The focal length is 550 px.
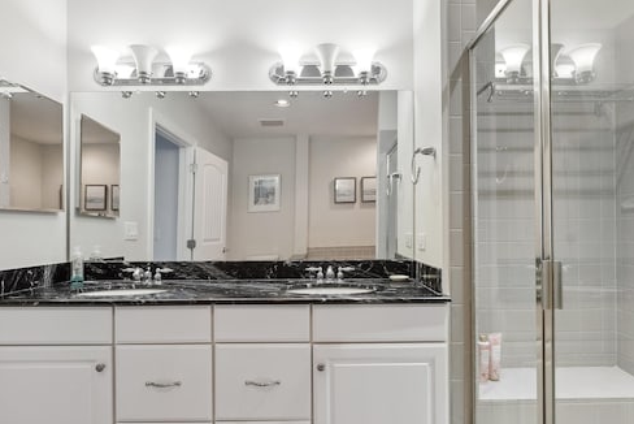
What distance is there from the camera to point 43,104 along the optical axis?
96.9 inches

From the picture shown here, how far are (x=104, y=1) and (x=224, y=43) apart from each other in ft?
1.99

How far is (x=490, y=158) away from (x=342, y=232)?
3.22 ft

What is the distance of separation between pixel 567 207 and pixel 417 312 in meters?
0.71

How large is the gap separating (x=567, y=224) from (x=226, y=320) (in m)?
1.20

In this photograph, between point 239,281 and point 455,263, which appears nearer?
point 455,263

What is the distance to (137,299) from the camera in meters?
2.02

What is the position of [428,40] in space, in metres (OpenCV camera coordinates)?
(0.48, -0.73, 2.36)

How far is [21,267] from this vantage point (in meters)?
2.28

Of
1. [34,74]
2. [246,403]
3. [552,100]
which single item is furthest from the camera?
[34,74]

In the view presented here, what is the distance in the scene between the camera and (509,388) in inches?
69.5

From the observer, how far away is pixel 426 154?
7.41 ft

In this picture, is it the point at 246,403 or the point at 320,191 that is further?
the point at 320,191

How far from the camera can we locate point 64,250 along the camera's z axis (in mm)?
2655

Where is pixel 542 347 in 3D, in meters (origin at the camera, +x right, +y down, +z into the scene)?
(0.64, 0.39, 1.53)

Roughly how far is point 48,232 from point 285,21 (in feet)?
4.92

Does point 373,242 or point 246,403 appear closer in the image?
point 246,403

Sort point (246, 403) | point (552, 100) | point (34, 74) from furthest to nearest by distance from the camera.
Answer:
point (34, 74), point (246, 403), point (552, 100)

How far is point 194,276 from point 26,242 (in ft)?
2.44

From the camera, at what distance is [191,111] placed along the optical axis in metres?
2.73

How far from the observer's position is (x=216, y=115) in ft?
8.99

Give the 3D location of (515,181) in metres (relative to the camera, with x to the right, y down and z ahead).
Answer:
(0.63, -0.10, 1.72)

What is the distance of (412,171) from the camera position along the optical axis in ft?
8.50
